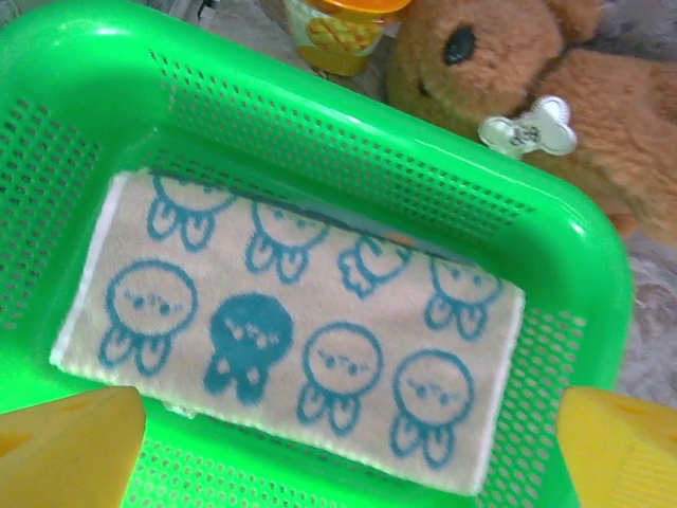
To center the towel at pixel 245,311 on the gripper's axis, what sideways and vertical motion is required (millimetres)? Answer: left: 62 millimetres, down: 68 millimetres
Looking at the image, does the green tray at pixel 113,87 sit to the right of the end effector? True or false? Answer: false
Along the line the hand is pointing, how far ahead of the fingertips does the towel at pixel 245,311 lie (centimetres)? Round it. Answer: 14 centimetres
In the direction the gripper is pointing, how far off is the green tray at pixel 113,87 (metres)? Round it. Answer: 0.19 metres
